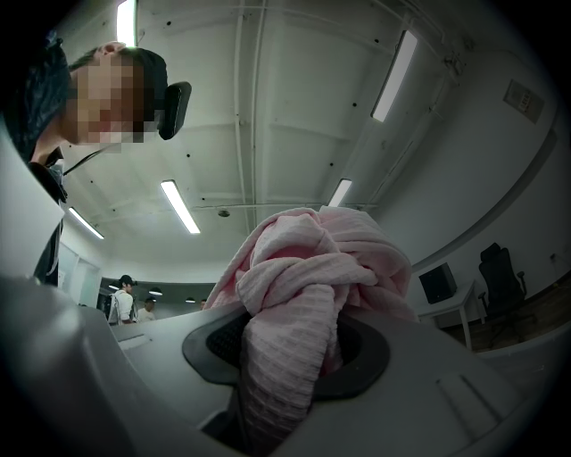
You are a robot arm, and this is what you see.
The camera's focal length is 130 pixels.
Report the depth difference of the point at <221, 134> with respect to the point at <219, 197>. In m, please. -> Approx. -1.00 m
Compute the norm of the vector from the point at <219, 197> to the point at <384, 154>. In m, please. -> Approx. 3.39 m
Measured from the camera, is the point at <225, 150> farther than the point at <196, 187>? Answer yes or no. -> No
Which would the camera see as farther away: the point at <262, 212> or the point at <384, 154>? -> The point at <262, 212>
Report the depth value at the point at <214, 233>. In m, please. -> Approx. 3.57 m
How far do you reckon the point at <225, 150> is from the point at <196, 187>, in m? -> Approx. 1.01 m
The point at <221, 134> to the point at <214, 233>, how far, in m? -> Approx. 2.65 m
